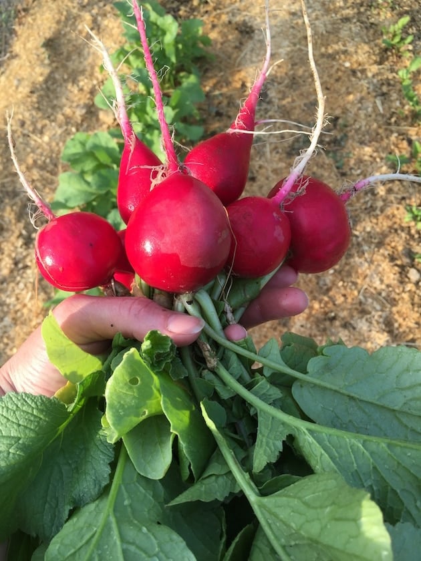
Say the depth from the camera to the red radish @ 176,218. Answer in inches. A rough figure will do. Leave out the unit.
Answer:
12
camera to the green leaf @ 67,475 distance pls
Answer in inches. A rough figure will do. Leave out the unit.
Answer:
12
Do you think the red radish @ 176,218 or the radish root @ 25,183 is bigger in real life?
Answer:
red radish
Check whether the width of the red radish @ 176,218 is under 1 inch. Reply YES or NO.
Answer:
NO
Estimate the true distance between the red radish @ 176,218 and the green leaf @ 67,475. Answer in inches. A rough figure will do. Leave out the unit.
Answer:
5
